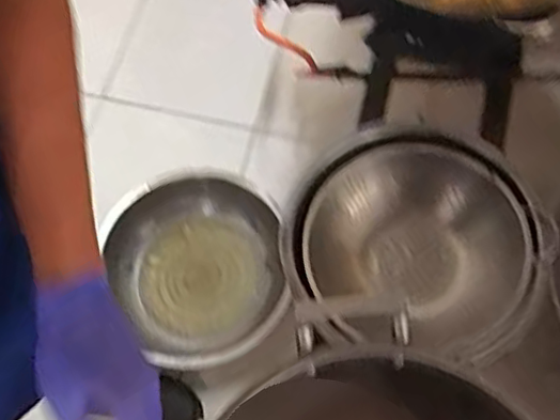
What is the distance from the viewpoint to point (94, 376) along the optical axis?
51.5cm

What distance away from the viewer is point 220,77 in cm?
157.4

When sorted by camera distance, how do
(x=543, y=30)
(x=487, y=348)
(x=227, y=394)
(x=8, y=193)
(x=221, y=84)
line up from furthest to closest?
(x=221, y=84) → (x=227, y=394) → (x=487, y=348) → (x=543, y=30) → (x=8, y=193)

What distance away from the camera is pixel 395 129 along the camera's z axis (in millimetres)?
1226

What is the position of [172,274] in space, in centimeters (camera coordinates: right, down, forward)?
(-22.6, 13.5, 141.6)

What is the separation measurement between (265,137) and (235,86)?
0.139m

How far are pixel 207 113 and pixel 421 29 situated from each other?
0.579 m

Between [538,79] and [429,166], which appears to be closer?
[429,166]

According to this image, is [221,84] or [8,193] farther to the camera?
[221,84]

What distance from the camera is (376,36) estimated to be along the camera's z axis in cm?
128.6

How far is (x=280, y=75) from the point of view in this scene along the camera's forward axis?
1553mm

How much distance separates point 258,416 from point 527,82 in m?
0.906

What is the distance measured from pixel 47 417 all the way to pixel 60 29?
39.31 inches

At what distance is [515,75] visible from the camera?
3.977 ft

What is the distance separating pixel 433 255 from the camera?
1.127 m

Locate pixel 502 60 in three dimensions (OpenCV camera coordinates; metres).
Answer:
(0.403, -0.271, 1.214)

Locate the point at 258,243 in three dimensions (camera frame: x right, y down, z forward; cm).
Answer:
(-4.7, 7.0, 143.4)

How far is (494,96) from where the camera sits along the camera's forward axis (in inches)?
48.33

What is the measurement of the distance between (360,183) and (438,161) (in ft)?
0.436

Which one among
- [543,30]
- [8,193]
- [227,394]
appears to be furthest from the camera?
[227,394]

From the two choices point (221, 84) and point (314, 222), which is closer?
point (314, 222)

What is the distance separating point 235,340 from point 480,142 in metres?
0.612

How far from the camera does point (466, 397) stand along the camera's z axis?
2.522ft
